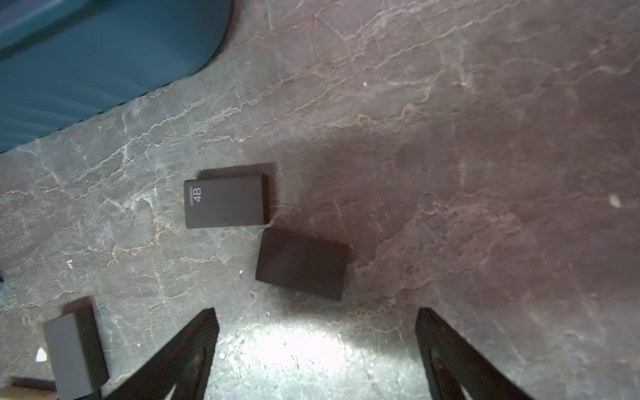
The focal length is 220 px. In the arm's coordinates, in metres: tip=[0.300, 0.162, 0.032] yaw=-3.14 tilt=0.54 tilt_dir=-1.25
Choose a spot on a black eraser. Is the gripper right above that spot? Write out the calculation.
Black eraser: at (72, 338)
Spot straight below the gripper: (325, 301)
Error right in the image ≈ -0.146 m
Error up in the image ≈ -0.027 m
Image right, in the arm's axes = (cos(yaw), sin(yaw)) = (cos(-3.14), sin(-3.14)) = (-1.000, -0.002)
Image up, in the arm's axes = (-sin(yaw), cos(yaw)) = (0.002, -1.000)
Move = error right × image right + error up × image up = -0.146 × (-1.000, -0.002) + (-0.027) × (0.002, -1.000) = (0.146, 0.027) m
Target = tip + move = (0.300, 0.162) + (0.146, 0.027) = (0.446, 0.189) m
Distance to move = √(0.146² + 0.027²) = 0.148 m
Lined up (within 0.02 m)? 0.148 ≥ 0.02, so no
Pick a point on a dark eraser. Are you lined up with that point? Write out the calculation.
Dark eraser: at (230, 200)
Spot straight below the gripper: (325, 301)
Error right in the image ≈ -0.049 m
Error up in the image ≈ 0.049 m
Image right, in the arm's axes = (cos(yaw), sin(yaw)) = (cos(-3.14), sin(-3.14)) = (-1.000, -0.002)
Image up, in the arm's axes = (-sin(yaw), cos(yaw)) = (0.002, -1.000)
Move = error right × image right + error up × image up = -0.049 × (-1.000, -0.002) + 0.049 × (0.002, -1.000) = (0.049, -0.049) m
Target = tip + move = (0.300, 0.162) + (0.049, -0.049) = (0.349, 0.113) m
Distance to move = √(0.049² + (-0.049)²) = 0.069 m
Lined up (within 0.02 m)? 0.069 ≥ 0.02, so no
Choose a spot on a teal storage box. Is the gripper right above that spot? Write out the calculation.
Teal storage box: at (87, 53)
Spot straight below the gripper: (325, 301)
Error right in the image ≈ -0.089 m
Error up in the image ≈ 0.101 m
Image right, in the arm's axes = (cos(yaw), sin(yaw)) = (cos(-3.14), sin(-3.14)) = (-1.000, -0.002)
Image up, in the arm's axes = (-sin(yaw), cos(yaw)) = (0.002, -1.000)
Move = error right × image right + error up × image up = -0.089 × (-1.000, -0.002) + 0.101 × (0.002, -1.000) = (0.089, -0.101) m
Target = tip + move = (0.300, 0.162) + (0.089, -0.101) = (0.389, 0.061) m
Distance to move = √(0.089² + (-0.101)²) = 0.135 m
Lined up (within 0.02 m)? 0.135 ≥ 0.02, so no
